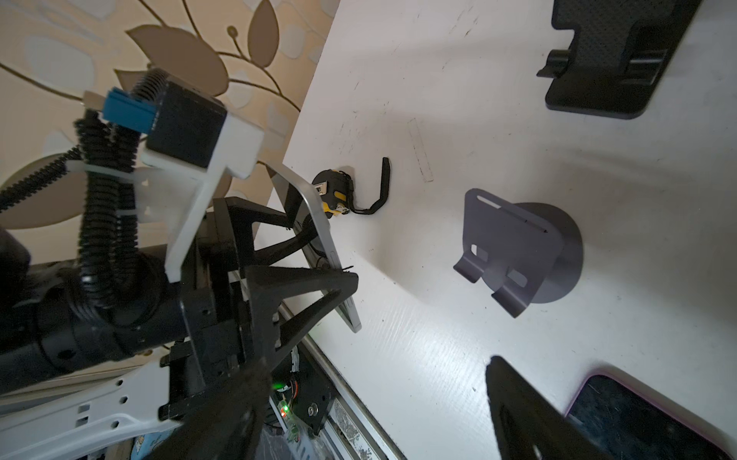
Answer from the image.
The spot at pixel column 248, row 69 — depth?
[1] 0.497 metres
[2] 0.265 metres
[1] 0.497 metres
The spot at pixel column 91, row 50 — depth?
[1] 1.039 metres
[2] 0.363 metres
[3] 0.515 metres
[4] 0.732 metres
[2] 0.363 metres
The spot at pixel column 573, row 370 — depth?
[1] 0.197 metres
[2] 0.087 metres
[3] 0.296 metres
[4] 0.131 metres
[1] 0.197 metres
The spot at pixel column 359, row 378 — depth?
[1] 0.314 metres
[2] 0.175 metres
[1] 0.314 metres
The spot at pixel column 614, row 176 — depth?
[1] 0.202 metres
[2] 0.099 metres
[1] 0.202 metres
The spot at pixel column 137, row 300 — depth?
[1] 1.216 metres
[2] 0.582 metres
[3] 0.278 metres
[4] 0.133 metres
[4] 0.133 metres
